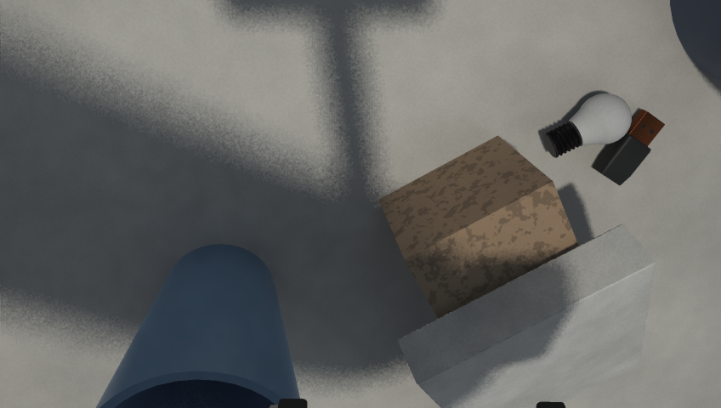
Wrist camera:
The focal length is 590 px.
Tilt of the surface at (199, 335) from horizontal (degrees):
84
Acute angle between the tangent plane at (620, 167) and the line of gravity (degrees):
89
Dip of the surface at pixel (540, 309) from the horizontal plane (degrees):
62
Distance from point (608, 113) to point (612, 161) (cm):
2.9
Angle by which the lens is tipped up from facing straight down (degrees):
25
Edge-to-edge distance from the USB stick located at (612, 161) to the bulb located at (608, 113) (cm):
0.5
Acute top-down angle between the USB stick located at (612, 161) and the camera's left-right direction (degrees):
58
